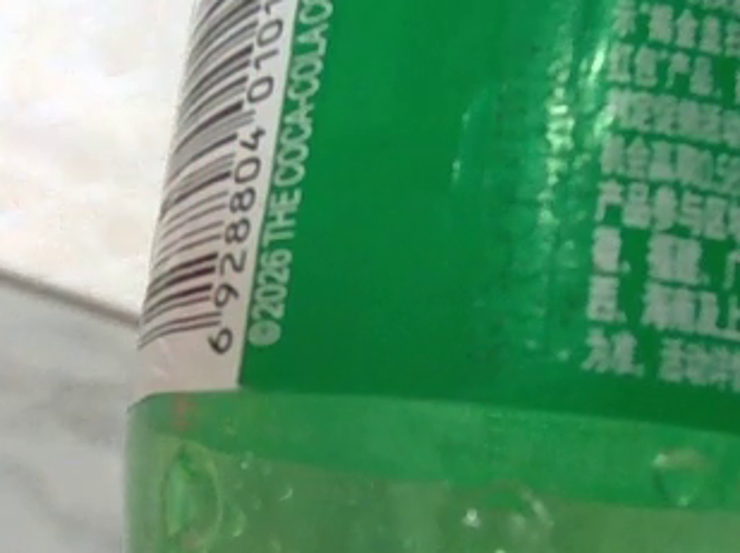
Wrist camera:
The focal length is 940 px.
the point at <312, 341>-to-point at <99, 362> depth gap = 44.9 centimetres
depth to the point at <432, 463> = 6.4 centimetres
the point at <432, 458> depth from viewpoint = 6.4 centimetres
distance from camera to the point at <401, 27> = 7.2 centimetres
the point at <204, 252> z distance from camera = 7.8 centimetres
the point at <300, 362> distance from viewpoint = 6.9 centimetres
